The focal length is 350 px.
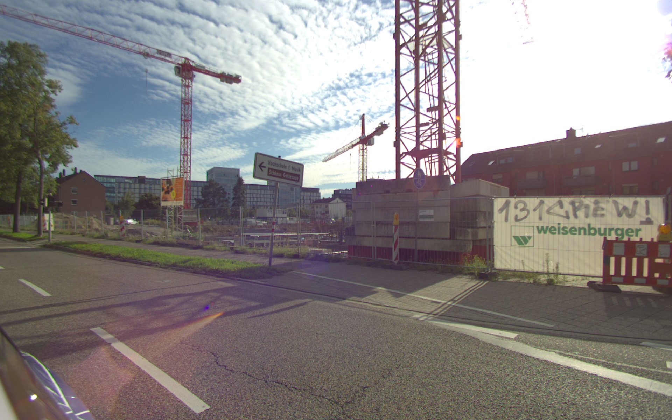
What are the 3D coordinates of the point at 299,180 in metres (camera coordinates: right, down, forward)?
(-0.96, -0.83, 10.70)

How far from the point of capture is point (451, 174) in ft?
46.4

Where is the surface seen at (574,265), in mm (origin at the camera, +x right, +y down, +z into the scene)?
(5553, 1243, 7946)

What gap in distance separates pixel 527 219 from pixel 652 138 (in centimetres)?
4945

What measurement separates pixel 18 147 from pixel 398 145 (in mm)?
35103

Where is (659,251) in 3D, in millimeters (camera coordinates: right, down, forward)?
(6740, 856, 7163)

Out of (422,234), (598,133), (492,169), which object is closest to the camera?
(422,234)

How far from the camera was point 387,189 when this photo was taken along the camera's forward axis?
508 inches

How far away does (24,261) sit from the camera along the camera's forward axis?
13490mm

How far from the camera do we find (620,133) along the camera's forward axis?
4754cm

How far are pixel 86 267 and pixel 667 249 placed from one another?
52.5 ft

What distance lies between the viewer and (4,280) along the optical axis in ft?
28.6

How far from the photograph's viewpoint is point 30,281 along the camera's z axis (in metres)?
8.48

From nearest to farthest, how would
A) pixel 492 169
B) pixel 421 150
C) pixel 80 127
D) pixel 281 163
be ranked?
pixel 281 163 → pixel 421 150 → pixel 80 127 → pixel 492 169

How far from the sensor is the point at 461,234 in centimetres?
1125

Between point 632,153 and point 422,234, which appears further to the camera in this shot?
point 632,153

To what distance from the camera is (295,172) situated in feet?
34.7

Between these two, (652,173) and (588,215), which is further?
(652,173)

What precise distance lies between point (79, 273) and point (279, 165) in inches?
259

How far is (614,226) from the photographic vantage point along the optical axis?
7655mm

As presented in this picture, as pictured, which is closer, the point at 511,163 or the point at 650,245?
the point at 650,245

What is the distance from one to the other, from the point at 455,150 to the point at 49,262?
1645 centimetres

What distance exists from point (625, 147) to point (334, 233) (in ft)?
139
